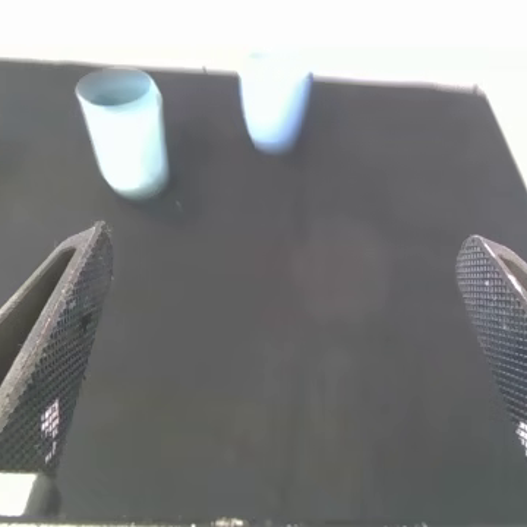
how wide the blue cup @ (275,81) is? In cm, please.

Maybe 7.1 cm.

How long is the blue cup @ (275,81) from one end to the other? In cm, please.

It's 10.5 cm long.

